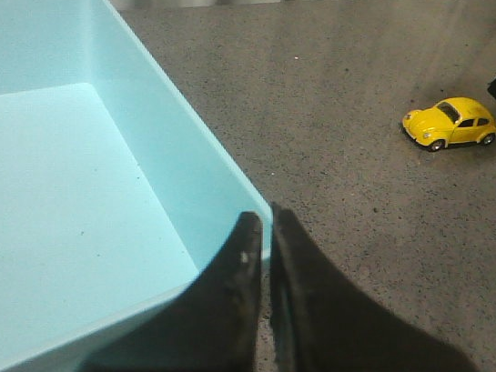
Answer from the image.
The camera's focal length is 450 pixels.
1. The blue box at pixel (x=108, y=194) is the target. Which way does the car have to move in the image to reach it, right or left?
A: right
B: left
B
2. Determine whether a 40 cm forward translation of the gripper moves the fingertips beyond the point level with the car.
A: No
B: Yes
B
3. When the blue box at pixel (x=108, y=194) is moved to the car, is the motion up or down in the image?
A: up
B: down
A
